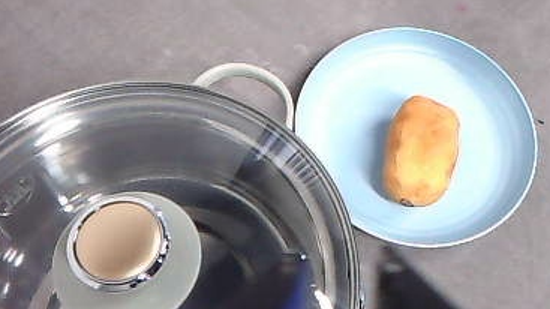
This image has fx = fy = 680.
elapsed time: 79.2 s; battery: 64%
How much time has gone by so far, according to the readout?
79.2 s

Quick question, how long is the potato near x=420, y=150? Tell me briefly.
It's 3.4 inches long.

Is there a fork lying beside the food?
No, there is no fork in view.

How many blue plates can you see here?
There is one blue plate.

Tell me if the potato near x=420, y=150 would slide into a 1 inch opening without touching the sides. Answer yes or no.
no

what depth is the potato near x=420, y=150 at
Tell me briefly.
Its depth is about 20.1 inches.

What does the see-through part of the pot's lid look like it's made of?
It looks like it is made of clear glass.

